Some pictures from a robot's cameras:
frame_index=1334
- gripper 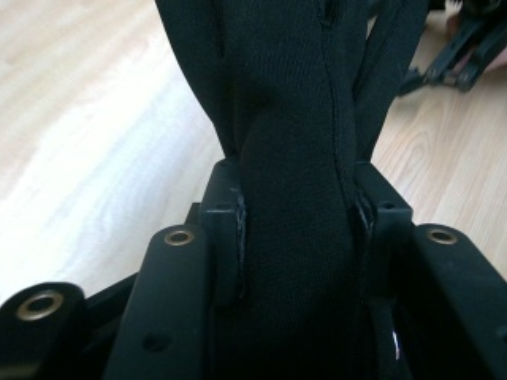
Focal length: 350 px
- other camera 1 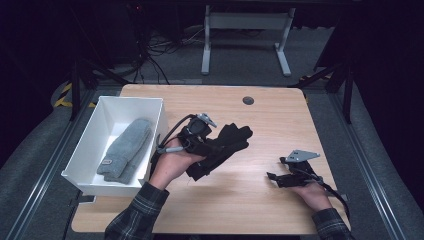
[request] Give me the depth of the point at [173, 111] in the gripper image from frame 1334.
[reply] 10.6 inches
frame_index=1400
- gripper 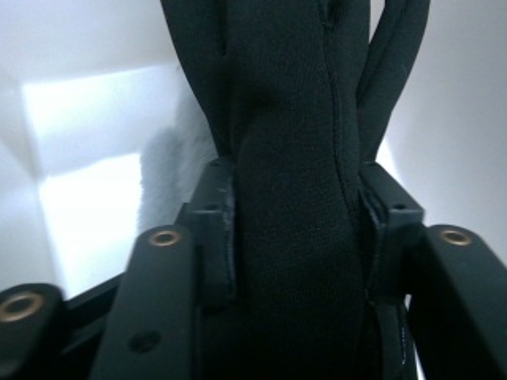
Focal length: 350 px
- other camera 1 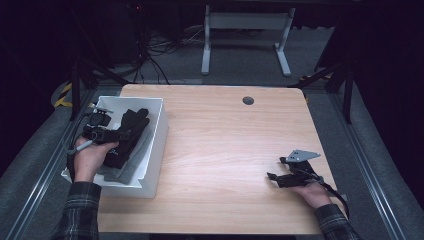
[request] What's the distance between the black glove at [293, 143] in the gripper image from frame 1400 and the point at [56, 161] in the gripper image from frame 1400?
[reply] 6.3 inches
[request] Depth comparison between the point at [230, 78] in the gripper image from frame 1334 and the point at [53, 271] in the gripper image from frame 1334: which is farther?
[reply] The point at [53, 271] in the gripper image from frame 1334
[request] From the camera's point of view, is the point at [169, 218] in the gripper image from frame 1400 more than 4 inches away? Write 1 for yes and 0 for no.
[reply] 1
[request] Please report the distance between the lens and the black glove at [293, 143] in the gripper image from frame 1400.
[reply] 3.3 inches
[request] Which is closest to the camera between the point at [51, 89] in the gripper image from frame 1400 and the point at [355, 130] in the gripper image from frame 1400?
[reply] The point at [355, 130] in the gripper image from frame 1400
